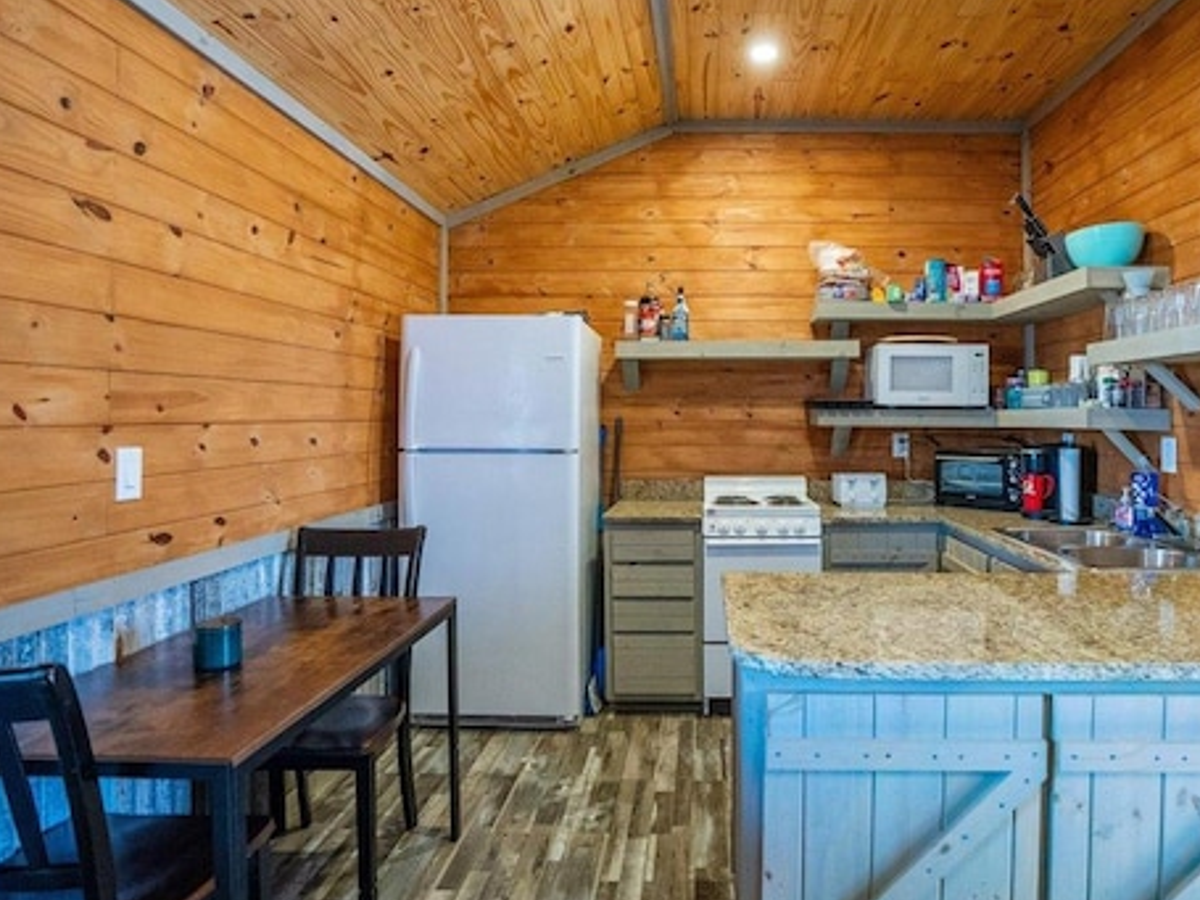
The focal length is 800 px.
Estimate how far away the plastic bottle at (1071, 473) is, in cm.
322.3
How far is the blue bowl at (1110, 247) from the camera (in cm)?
278.3
